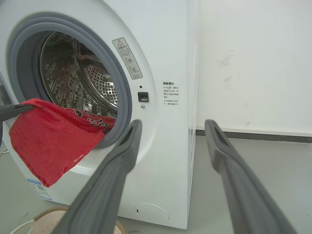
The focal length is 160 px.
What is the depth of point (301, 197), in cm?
61.6
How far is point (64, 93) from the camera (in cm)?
67.5
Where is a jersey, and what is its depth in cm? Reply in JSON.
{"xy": [52, 143], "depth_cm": 30.4}
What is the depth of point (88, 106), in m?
0.76
